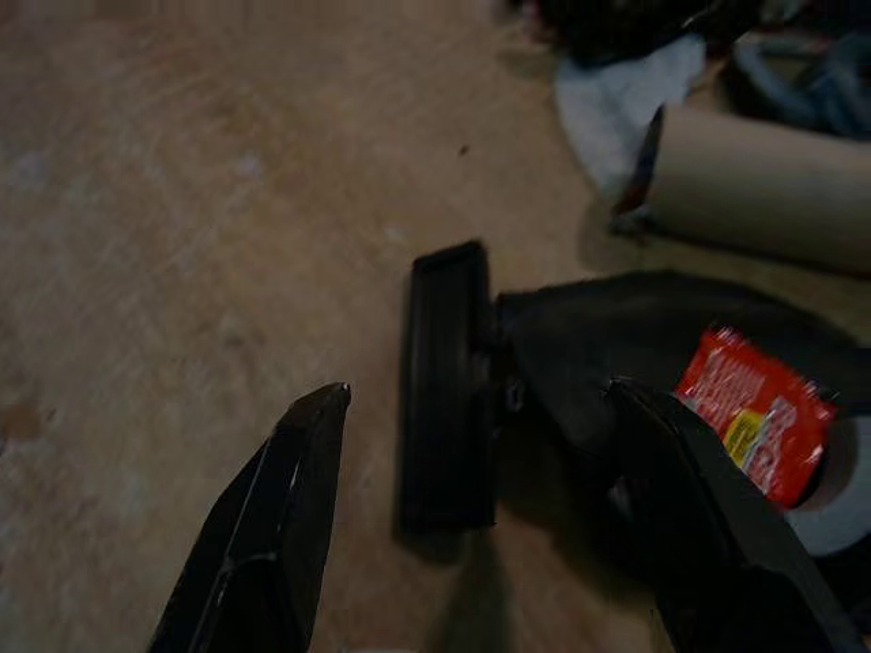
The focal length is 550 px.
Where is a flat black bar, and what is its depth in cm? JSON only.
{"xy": [448, 388], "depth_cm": 13.7}
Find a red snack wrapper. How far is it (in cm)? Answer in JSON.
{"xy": [751, 412], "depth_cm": 12.8}
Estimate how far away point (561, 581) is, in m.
0.130
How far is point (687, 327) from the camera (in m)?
0.140
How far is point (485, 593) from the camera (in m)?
0.127
